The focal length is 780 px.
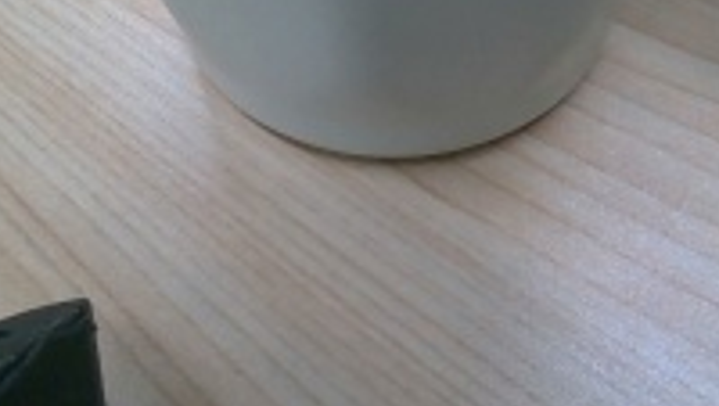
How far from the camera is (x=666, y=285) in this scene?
0.10m

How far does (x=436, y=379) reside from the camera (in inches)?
3.88

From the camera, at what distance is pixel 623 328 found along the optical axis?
0.10m

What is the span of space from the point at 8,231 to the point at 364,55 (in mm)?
58

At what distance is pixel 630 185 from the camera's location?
11.2 cm

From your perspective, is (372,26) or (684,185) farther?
(684,185)

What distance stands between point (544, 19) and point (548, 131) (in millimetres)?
26

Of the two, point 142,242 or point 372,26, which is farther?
point 142,242

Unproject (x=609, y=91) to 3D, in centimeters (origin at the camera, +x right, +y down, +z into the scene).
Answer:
(3.9, -1.7, 12.0)

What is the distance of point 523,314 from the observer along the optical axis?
0.335 ft

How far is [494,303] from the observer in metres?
0.10

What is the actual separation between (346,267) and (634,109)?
0.166ft

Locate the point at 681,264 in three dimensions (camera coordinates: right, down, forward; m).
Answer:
(0.044, 0.008, 0.105)

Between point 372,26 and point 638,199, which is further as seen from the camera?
point 638,199

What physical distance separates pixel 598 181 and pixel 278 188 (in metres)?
0.05

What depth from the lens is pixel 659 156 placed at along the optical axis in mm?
114

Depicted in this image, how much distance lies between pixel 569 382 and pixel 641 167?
0.04 m

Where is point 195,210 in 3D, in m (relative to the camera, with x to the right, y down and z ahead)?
(-0.023, 0.001, 0.114)

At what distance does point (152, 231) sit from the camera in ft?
0.37

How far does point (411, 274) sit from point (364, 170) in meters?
0.02

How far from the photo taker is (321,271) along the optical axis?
0.11m
